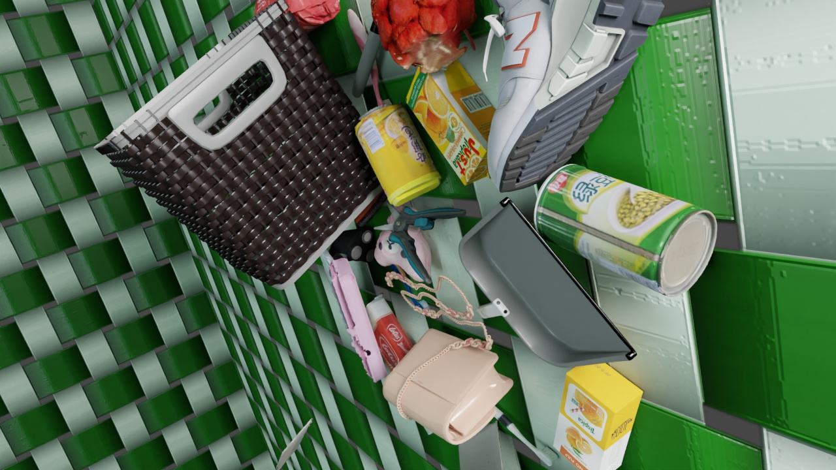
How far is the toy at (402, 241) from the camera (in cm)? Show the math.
Opposite edges: (389, 205), (430, 283)
Physical span parallel to the image plane ≈ 11.5 cm
Span in the image = sqrt((430 - 389)^2 + (283 - 205)^2) = 88 px
Focal length ≈ 600 px
Distance from the camera = focal length * physical span / span in the image = 600 * 11.5 / 88 = 78.4 cm
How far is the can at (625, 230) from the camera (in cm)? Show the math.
Opposite edges: (537, 193), (709, 261)
Physical span parallel to the image plane ≈ 14.1 cm
Span in the image = sqrt((709 - 537)^2 + (261 - 193)^2) = 185 px
Distance from the camera = focal length * physical span / span in the image = 600 * 14.1 / 185 = 45.7 cm
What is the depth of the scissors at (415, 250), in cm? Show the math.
Opposite edges: (454, 207), (417, 282)
Physical span parallel to the image plane ≈ 10.0 cm
Span in the image = sqrt((454 - 417)^2 + (282 - 207)^2) = 84 px
Distance from the camera = focal length * physical span / span in the image = 600 * 10.0 / 84 = 71.4 cm
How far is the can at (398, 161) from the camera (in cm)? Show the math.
Opposite edges: (374, 108), (418, 196)
Physical span parallel to the image plane ≈ 11.5 cm
Span in the image = sqrt((418 - 374)^2 + (196 - 108)^2) = 98 px
Distance from the camera = focal length * physical span / span in the image = 600 * 11.5 / 98 = 70.4 cm
